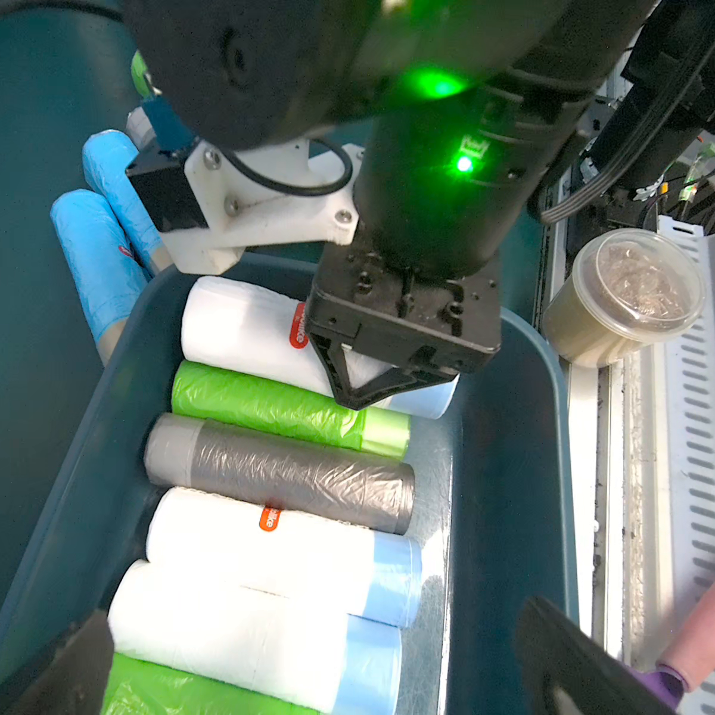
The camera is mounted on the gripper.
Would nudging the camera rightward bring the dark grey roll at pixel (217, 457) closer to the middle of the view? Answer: no
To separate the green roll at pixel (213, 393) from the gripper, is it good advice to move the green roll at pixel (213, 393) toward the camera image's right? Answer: no
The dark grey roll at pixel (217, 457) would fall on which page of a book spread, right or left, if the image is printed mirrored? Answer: right
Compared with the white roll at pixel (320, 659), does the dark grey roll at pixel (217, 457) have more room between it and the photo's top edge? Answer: no
